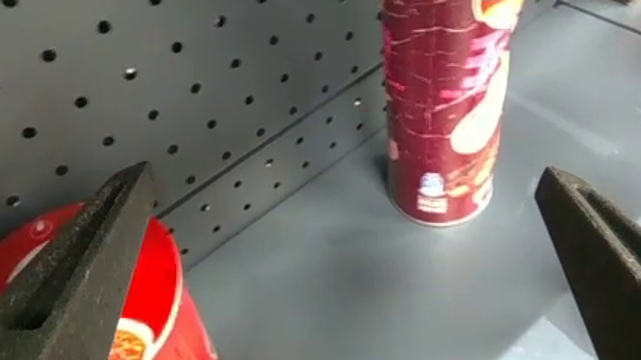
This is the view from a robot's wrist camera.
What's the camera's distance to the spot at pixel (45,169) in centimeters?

20.5 cm

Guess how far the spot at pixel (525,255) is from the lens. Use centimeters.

27.9 cm

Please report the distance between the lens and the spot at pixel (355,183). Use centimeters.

31.7 cm

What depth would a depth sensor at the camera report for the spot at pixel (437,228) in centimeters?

29.5 cm

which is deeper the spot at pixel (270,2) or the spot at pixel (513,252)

The spot at pixel (513,252)

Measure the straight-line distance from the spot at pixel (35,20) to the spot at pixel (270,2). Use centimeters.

10.3 cm

